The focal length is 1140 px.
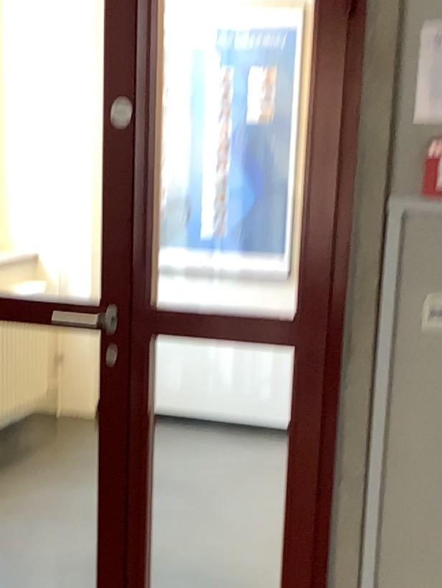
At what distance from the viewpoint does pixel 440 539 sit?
2.94 meters

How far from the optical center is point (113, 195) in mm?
3102

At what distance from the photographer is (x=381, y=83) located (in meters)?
2.84

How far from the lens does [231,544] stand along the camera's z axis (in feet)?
13.7

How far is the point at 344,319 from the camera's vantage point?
2912 millimetres

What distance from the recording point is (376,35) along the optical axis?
112 inches

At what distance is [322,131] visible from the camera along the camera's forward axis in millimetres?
2924

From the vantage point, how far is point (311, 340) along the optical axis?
296 centimetres
